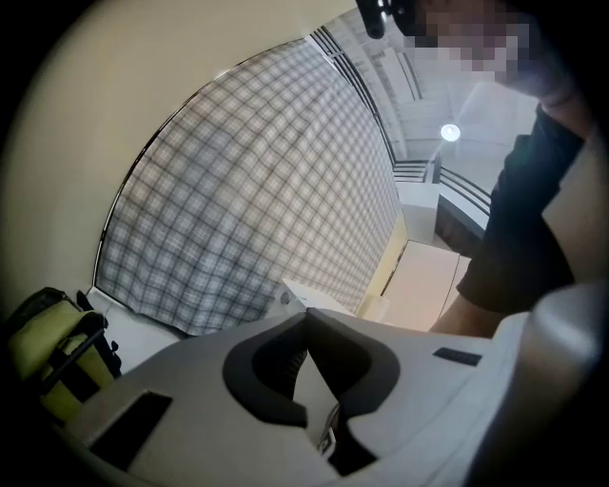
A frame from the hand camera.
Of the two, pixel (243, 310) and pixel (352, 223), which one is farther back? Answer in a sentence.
Pixel (352, 223) is more distant.

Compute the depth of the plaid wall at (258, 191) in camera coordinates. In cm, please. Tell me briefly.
Looks like 55.6 centimetres.

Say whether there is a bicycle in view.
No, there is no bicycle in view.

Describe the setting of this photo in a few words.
An indoor room.

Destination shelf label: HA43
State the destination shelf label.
HA43

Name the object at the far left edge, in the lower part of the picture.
It is a yellow-green and black bag.

